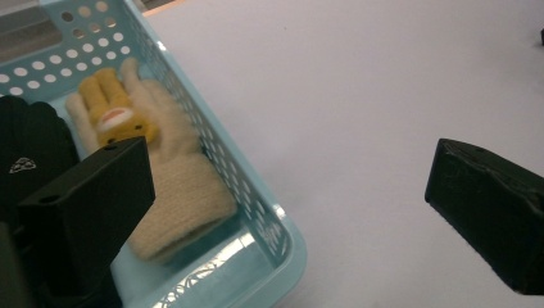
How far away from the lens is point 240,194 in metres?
0.19

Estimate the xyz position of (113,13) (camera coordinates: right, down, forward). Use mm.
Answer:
(-149, -132, 260)

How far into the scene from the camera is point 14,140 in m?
0.22

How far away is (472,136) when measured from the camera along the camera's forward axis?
10.50 inches

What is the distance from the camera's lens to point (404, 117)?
0.28 m

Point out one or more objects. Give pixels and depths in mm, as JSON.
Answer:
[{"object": "black glove", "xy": [32, 145], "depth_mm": 218}, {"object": "cream glove", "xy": [170, 184], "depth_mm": 186}]

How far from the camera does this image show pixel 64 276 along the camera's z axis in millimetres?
60

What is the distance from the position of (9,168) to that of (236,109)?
0.18 metres

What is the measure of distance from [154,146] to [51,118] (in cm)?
11.6

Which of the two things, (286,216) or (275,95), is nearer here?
(286,216)

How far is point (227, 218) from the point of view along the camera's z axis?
216 millimetres

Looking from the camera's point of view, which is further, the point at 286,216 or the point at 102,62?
the point at 102,62

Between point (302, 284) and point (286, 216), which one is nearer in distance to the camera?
point (286, 216)

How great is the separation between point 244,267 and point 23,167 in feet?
0.59

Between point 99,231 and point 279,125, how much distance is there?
0.21 m

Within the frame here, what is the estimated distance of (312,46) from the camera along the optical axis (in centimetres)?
32.9

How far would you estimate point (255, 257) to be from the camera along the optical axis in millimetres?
203

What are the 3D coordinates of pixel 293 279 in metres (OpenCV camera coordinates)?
(0.009, 0.056, 0.124)
